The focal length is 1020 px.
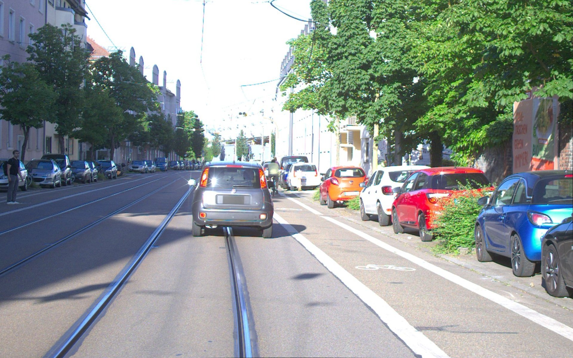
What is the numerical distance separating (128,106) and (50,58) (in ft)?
60.6

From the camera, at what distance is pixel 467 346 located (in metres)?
8.70

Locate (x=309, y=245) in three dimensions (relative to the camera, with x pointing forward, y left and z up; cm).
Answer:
(1878, -46, -128)

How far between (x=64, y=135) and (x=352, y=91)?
158 ft

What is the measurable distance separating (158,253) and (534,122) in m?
13.0

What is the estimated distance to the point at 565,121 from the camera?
23811 mm

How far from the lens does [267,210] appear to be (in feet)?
63.8

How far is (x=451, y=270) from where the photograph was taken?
1538cm

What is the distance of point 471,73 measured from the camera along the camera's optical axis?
2956cm

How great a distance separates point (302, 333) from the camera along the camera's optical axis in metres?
9.31

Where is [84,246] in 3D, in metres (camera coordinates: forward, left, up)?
(17.38, 3.40, -1.21)

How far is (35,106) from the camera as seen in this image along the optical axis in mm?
48314

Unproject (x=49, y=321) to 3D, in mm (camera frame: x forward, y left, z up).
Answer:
(9507, 2185, -1346)

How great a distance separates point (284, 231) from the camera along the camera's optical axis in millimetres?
22329

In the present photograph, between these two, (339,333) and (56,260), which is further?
(56,260)

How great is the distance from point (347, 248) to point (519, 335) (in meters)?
9.28

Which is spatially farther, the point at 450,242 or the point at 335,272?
the point at 450,242

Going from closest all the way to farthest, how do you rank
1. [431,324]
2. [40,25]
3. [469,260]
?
[431,324]
[469,260]
[40,25]

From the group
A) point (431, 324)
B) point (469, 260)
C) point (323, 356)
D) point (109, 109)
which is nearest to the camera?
point (323, 356)

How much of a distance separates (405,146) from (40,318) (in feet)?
111

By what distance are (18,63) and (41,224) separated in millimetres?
38968

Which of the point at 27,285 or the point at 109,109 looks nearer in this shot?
the point at 27,285

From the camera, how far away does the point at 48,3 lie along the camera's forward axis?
69.4 meters
